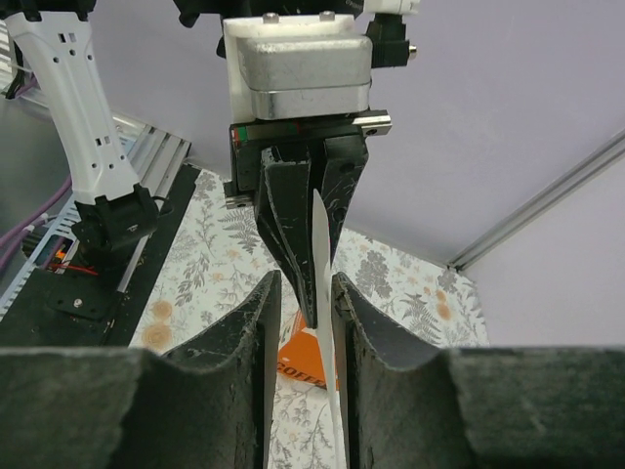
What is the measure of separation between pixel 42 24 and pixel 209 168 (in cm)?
47.3

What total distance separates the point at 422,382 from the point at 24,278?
0.60 m

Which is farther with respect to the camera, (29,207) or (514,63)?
(514,63)

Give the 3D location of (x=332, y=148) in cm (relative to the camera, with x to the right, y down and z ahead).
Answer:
(1.0, -4.1, 17.8)

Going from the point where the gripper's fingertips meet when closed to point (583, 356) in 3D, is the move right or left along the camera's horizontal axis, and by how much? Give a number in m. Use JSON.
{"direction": "right", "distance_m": 0.026}

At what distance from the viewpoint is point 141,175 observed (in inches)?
26.70

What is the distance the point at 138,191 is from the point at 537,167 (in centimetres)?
75.1

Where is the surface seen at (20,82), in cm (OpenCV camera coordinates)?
(-48.2, -25.5, 63.0)

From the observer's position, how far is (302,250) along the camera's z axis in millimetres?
214

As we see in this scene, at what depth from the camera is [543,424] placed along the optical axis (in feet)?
0.10

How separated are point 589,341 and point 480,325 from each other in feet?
0.76

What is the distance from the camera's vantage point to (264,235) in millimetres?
252

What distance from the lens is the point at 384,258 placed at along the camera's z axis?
0.85 meters

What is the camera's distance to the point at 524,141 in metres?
0.73

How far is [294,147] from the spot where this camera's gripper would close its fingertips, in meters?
0.06

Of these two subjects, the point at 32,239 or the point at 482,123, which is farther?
the point at 482,123

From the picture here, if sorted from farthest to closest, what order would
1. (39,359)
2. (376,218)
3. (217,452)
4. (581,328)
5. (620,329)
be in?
(376,218) > (581,328) > (620,329) > (217,452) > (39,359)

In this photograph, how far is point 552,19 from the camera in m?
0.57

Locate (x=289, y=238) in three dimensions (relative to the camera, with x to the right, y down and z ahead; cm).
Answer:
(-1.2, 0.2, 20.9)

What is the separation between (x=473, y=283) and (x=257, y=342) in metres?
0.97

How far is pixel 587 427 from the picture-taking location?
3.0 cm

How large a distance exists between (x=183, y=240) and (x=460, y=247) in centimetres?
68.8

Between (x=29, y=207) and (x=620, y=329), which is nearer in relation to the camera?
(x=29, y=207)

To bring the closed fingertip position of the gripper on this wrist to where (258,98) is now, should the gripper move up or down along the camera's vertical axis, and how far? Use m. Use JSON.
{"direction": "up", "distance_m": 0.063}

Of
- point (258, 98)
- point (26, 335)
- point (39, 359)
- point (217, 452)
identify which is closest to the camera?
point (39, 359)

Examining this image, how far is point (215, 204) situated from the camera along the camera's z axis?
0.72 m

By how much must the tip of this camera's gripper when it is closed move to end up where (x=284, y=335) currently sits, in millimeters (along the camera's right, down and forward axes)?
(-35, 125, 399)
